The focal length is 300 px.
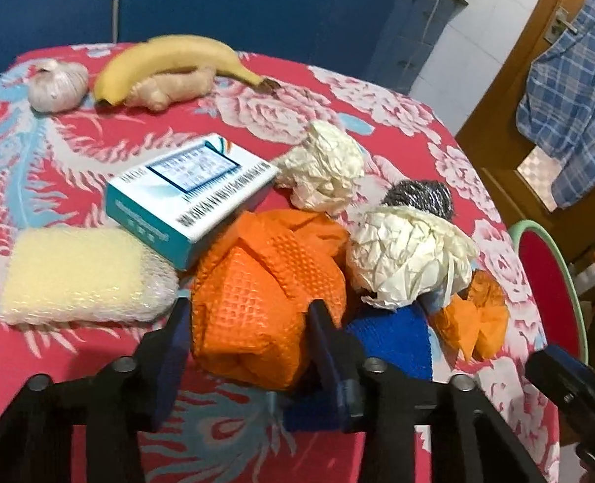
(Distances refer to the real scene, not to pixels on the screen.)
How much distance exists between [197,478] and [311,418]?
55 millimetres

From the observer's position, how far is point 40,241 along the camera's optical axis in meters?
0.102

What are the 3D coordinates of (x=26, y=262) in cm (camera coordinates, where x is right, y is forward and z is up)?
(-11.7, 9.3, -1.1)

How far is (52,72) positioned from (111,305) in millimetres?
192

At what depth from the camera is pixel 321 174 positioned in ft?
0.558

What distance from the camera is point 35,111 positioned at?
0.530 ft

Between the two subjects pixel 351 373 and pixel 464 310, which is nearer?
pixel 351 373

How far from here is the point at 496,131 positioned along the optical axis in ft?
3.351

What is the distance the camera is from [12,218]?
11.7cm

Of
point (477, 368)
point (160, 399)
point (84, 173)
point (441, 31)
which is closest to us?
point (160, 399)

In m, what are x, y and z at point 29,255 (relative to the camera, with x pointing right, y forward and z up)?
(-0.117, 0.096, -0.008)

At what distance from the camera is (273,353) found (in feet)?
0.329

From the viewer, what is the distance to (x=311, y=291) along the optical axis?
0.402ft

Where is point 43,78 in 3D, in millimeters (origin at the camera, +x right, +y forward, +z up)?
(-186, 143, 123)

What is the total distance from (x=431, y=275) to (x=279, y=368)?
7.6cm

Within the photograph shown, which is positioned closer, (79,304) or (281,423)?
(79,304)

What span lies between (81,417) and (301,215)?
0.498 ft

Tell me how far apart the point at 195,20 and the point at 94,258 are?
49.6cm

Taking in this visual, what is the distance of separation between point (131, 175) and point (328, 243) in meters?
0.105

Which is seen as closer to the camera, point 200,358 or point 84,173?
point 200,358

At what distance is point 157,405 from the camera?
0.063 m

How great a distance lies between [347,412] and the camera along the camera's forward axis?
0.069 m

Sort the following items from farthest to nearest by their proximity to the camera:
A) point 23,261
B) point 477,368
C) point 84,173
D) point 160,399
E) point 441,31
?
point 441,31 → point 477,368 → point 84,173 → point 23,261 → point 160,399
